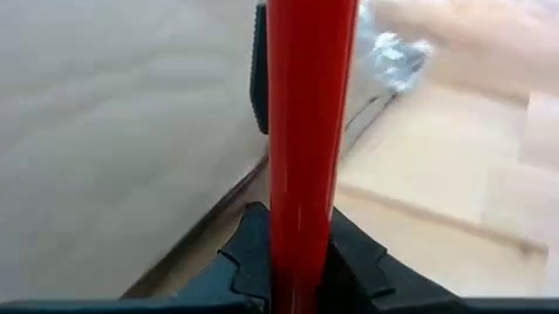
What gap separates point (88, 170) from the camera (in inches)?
9.19

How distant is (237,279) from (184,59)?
224 millimetres

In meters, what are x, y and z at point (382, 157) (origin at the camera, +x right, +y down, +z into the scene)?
(0.063, 0.000, 0.238)

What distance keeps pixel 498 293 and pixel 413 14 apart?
183mm

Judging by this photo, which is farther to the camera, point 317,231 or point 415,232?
point 415,232

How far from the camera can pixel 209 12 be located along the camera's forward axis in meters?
0.27

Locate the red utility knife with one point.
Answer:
[312, 89]

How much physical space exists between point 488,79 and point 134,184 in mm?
234

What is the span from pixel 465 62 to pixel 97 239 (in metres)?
0.26

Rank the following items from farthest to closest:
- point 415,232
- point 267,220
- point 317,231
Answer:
point 415,232, point 267,220, point 317,231

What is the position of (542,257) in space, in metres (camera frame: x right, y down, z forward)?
(0.145, 0.055, 0.217)

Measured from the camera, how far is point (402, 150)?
0.24 metres

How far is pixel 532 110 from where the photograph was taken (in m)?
0.24

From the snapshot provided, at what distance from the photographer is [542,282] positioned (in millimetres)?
213

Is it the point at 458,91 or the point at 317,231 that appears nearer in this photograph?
the point at 317,231

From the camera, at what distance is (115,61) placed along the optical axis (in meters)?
0.26

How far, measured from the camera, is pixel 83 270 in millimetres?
212

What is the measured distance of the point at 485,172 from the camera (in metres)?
0.23
